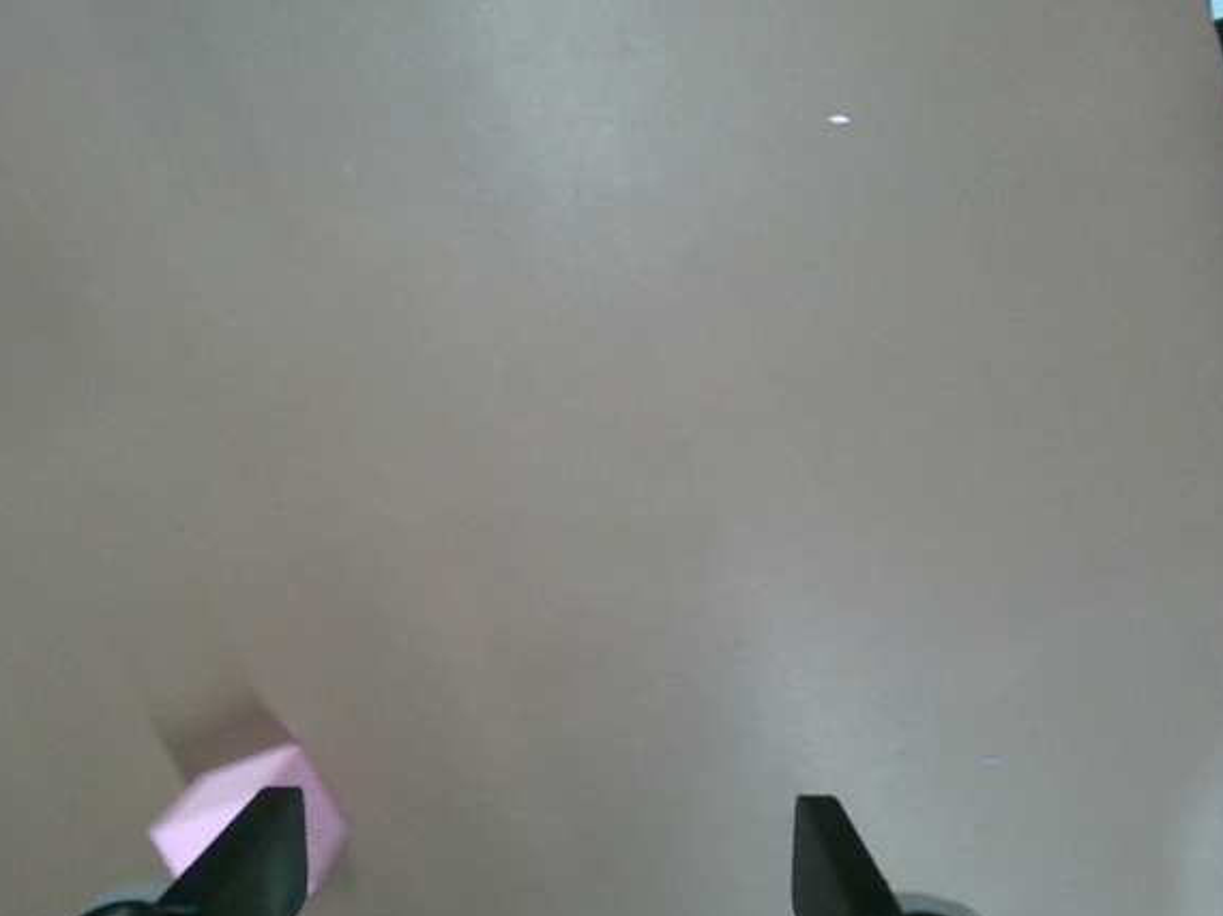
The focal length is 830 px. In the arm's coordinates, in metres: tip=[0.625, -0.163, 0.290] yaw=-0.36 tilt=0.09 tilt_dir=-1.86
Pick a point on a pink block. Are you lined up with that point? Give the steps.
Pink block: pixel (207, 805)
Spot straight below the gripper: (581, 544)
Error right in the picture ~ -0.201 m
Error up in the picture ~ -0.129 m
Picture right, in the arm's axes = (cos(yaw), sin(yaw)) = (cos(-0.36), sin(-0.36)) = (0.936, -0.352)
Picture up, in the arm's axes = (-sin(yaw), cos(yaw)) = (0.352, 0.936)
Move = error right * picture right + error up * picture up = -0.201 * (0.936, -0.352) + (-0.129) * (0.352, 0.936) = (-0.234, -0.050) m
Goal = tip + move = (0.625, -0.163) + (-0.234, -0.050) = (0.391, -0.213) m
Length of the move = sqrt((-0.234)**2 + (-0.050)**2) = 0.239 m
Lined up (within 0.02 m)? 0.239 >= 0.02, so no
